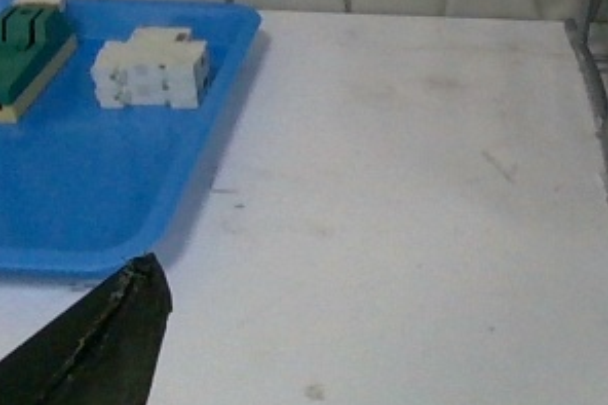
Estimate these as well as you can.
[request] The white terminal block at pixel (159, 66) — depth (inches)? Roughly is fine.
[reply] Roughly 24 in.
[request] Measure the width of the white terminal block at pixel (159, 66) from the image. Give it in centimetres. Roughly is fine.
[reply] Roughly 8 cm.
